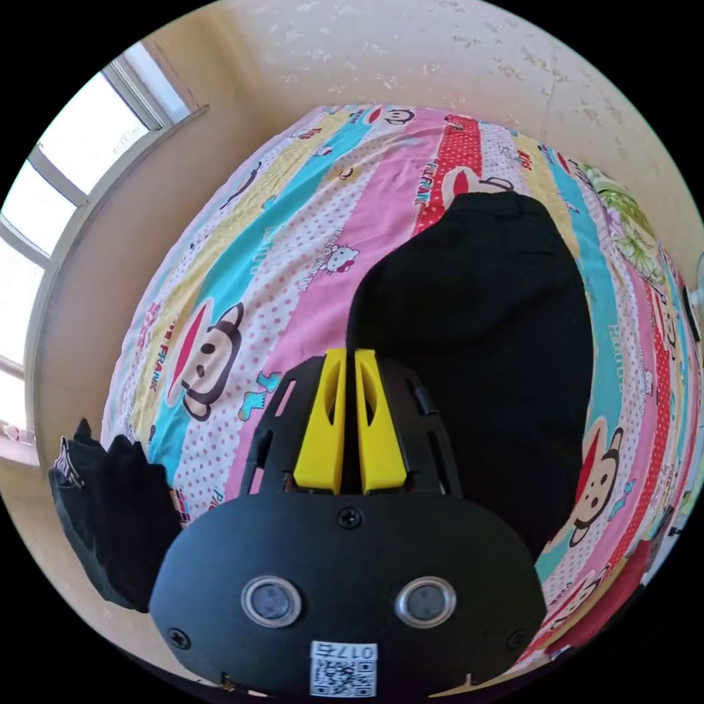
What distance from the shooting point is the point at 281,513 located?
0.044m

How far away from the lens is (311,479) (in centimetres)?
5.8

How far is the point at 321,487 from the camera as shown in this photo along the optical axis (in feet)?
0.188

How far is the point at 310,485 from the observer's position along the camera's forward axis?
0.058 m

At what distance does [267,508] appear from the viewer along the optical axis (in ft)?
0.145

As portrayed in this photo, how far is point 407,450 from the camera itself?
0.220 ft

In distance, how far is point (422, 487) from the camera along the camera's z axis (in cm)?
5.5

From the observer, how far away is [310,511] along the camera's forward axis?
45 mm

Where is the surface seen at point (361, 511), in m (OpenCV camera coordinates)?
(0.003, 0.041, 0.045)

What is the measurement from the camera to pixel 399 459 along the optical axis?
2.54 inches
